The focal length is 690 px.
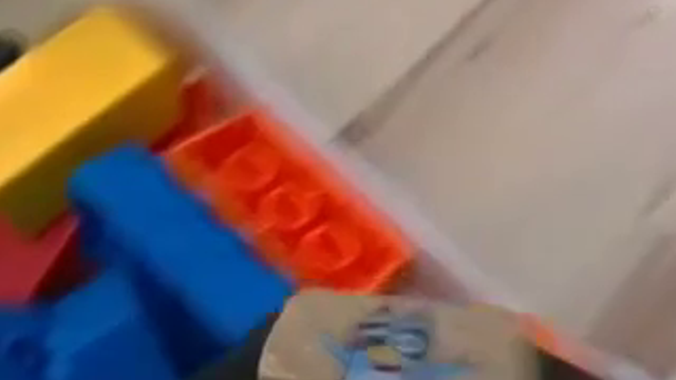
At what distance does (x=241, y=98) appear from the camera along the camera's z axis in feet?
0.624

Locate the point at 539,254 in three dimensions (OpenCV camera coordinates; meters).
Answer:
(0.066, 0.021, 0.227)

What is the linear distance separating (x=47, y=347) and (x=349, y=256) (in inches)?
2.99

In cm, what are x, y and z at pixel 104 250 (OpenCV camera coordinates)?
(-6.2, 1.6, 17.8)

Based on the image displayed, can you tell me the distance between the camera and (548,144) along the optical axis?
0.240 metres

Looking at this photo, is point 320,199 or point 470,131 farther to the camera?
point 470,131

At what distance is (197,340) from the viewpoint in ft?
0.522

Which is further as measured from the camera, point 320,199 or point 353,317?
point 320,199

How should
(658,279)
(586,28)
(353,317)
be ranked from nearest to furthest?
(353,317)
(658,279)
(586,28)

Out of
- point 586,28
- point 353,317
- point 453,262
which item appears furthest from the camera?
point 586,28

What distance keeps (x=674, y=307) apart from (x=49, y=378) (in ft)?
0.614

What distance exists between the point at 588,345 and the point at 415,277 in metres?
0.076

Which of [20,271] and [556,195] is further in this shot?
[556,195]

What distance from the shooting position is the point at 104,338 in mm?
148

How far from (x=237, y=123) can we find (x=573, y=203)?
0.385ft

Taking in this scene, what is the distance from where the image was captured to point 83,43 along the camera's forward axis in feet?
0.598

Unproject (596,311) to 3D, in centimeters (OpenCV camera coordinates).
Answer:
(8.3, 3.9, 22.1)

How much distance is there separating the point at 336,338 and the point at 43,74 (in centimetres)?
13.7

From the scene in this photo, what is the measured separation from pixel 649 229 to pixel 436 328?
17.5 cm

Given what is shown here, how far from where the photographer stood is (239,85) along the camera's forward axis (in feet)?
0.619

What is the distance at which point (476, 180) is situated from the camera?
0.236 metres

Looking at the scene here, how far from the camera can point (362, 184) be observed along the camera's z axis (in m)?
0.181

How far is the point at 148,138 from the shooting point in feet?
0.629
